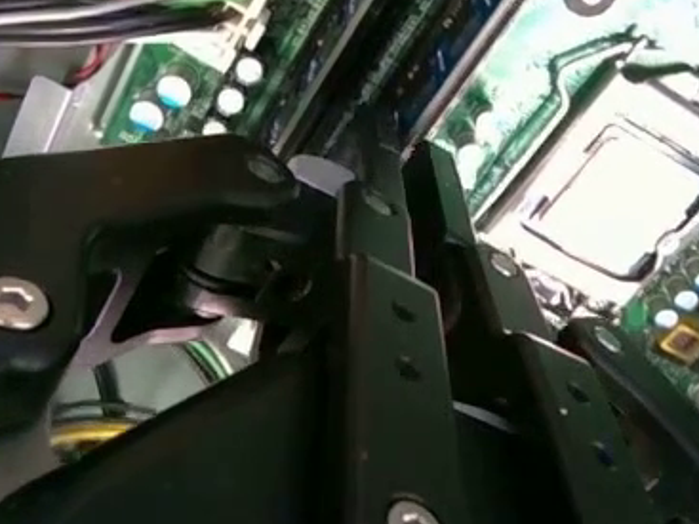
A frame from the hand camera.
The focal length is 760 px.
**Question:** Tell me the width of the processor socket @ (637, 170) in the real world. Use cm. Answer in JSON.
**Answer:** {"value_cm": 5.5}

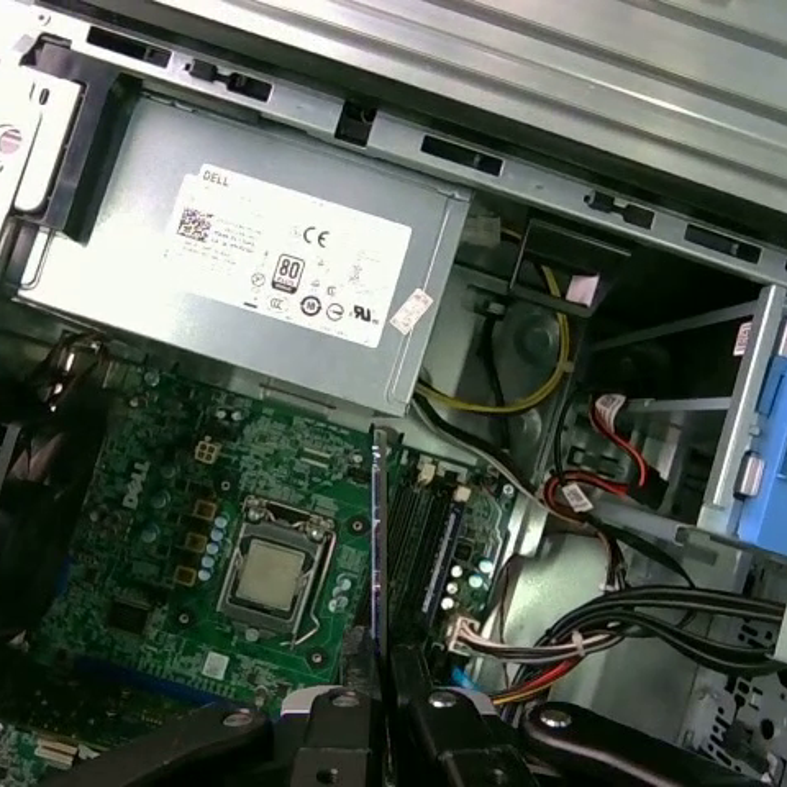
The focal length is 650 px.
**Question:** Tell me the width of the CPU socket in the real world. Use cm. Answer in JSON.
**Answer:** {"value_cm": 4.6}

